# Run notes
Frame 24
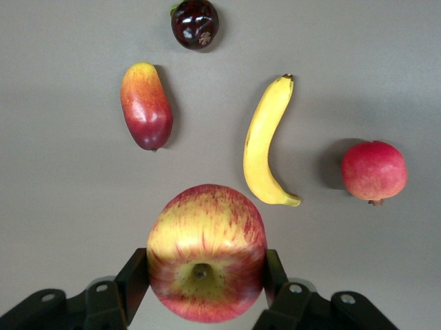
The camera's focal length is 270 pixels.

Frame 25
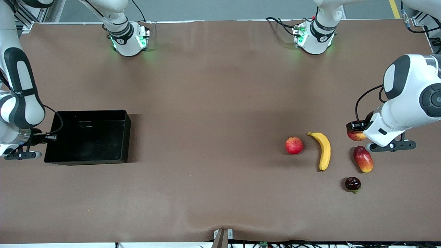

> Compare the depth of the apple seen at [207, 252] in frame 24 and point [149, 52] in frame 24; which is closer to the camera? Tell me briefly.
Closer: the apple seen at [207, 252] in frame 24
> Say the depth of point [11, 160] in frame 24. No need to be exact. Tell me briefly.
About 48 centimeters.
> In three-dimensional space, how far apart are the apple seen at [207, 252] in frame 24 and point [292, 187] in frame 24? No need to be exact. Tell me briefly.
Straight line: 31 centimeters.
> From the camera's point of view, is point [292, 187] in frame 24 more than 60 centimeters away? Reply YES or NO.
NO
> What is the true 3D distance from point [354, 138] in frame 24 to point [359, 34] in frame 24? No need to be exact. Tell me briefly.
Roughly 14 centimeters in a straight line.
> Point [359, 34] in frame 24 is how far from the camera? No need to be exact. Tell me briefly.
Looks like 34 centimeters.
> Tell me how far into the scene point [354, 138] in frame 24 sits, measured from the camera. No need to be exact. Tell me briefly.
Somewhere near 38 centimeters.
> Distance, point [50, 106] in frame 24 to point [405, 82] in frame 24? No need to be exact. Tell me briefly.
Close to 53 centimeters.
